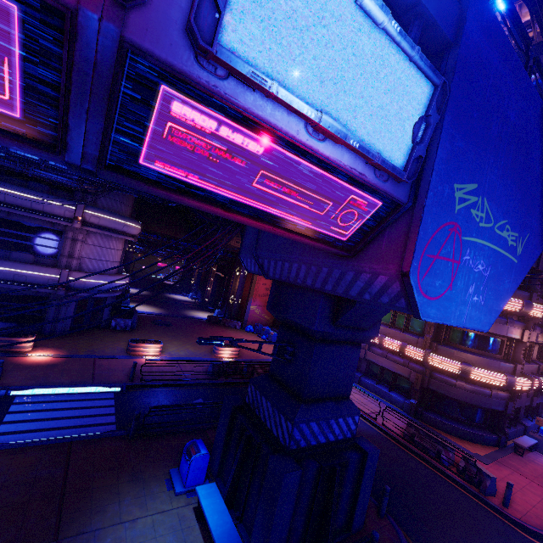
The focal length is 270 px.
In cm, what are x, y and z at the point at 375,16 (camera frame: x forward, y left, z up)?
(332, -127, 312)

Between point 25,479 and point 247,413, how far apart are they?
6.73 metres

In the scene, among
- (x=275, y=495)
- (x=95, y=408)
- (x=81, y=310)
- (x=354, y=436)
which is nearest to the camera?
(x=275, y=495)

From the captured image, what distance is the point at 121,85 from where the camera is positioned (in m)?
2.80

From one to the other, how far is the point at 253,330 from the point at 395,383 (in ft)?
55.6

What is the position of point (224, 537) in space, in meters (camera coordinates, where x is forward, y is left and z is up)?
(6.94, 1.20, -6.80)

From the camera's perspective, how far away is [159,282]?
4.80 m

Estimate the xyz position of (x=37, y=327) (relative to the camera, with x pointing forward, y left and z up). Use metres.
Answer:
(18.67, 16.08, -3.88)

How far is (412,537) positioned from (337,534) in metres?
3.11

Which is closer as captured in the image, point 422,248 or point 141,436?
point 422,248

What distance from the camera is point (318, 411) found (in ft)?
27.2

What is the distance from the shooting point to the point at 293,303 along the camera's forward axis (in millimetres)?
8750

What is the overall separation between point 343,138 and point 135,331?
24988 mm

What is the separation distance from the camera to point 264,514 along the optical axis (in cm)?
719

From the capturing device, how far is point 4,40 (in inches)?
93.9

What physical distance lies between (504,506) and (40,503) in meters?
17.4

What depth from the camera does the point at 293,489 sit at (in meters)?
7.11

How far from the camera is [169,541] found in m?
7.25

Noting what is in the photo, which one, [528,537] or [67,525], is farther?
[528,537]

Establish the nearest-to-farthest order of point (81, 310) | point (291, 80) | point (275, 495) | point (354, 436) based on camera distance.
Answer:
1. point (291, 80)
2. point (275, 495)
3. point (354, 436)
4. point (81, 310)

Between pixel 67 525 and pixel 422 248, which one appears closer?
pixel 422 248

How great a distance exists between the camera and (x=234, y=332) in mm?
31578

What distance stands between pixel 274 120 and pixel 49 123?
248cm
